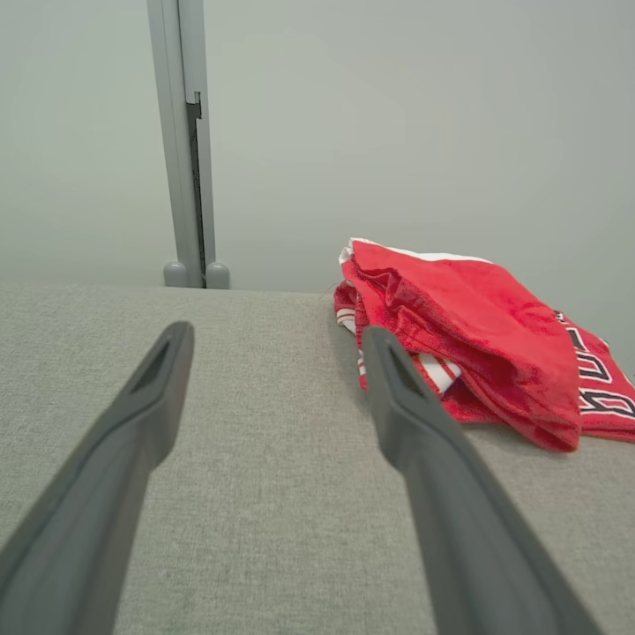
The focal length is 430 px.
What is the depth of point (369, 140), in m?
0.59
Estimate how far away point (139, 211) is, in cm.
66.5
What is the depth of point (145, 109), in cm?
58.4
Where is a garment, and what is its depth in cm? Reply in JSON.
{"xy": [521, 371], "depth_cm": 24.2}
